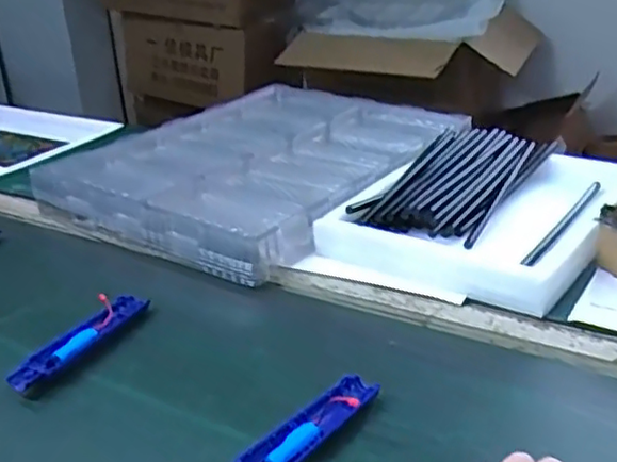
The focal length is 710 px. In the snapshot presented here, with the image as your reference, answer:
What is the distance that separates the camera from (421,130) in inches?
46.01

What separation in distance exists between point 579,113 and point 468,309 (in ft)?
5.224

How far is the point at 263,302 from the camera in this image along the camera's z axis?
0.795 m

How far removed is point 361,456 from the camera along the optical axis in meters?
0.568

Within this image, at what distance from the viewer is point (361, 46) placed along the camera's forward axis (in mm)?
2099

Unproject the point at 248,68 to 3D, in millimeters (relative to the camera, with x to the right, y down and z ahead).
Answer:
(-210, -572, 2514)

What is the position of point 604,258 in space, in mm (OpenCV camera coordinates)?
(320, 29, 762)

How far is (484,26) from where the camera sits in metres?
2.023

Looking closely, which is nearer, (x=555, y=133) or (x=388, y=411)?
(x=388, y=411)

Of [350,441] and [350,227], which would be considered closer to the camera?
[350,441]

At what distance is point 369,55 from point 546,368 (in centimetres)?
158.5

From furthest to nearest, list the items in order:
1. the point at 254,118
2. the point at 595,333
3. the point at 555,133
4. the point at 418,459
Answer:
the point at 555,133 → the point at 254,118 → the point at 595,333 → the point at 418,459

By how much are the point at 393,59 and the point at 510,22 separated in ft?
1.220

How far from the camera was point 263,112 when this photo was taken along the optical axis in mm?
1372

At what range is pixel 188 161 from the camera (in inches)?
42.48

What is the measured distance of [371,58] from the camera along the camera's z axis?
2.097 meters

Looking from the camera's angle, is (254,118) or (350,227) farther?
(254,118)

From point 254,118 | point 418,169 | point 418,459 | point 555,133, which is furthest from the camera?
point 555,133

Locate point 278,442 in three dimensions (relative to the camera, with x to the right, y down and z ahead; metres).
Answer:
(-0.023, 0.166, 0.561)

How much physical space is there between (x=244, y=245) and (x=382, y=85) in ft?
4.578

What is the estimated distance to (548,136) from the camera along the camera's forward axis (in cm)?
209.8

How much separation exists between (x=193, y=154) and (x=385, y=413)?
595 mm

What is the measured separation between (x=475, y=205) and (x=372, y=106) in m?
0.525
